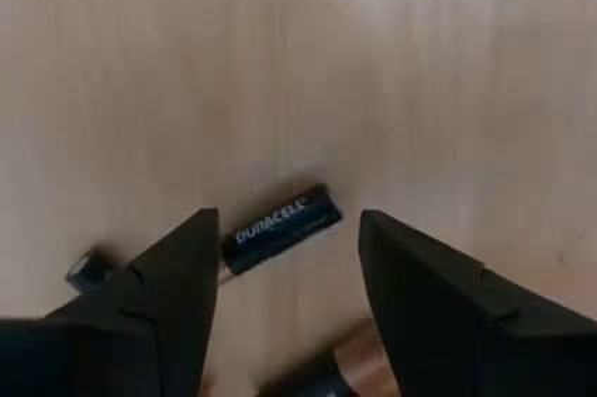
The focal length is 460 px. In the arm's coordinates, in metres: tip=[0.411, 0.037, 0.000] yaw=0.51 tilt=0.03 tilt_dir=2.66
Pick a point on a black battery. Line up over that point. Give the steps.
Black battery: pixel (280, 228)
Going straight down, the gripper lands at: (294, 221)
Error right in the image: about -0.003 m
Error up in the image: about -0.002 m
Image right, in the arm's axes = (cos(yaw), sin(yaw)) = (cos(0.51), sin(0.51)) = (0.873, 0.488)
Image up, in the arm's axes = (-sin(yaw), cos(yaw)) = (-0.488, 0.873)
Move = error right * image right + error up * image up = -0.003 * (0.873, 0.488) + (-0.002) * (-0.488, 0.873) = (-0.002, -0.003) m
New position = tip + move = (0.411, 0.037) + (-0.002, -0.003) = (0.409, 0.034) m
Length of the move = sqrt((-0.002)^2 + (-0.003)^2) = 0.004 m
Lined up before the move (within 0.02 m)? 0.004 < 0.02, so yes
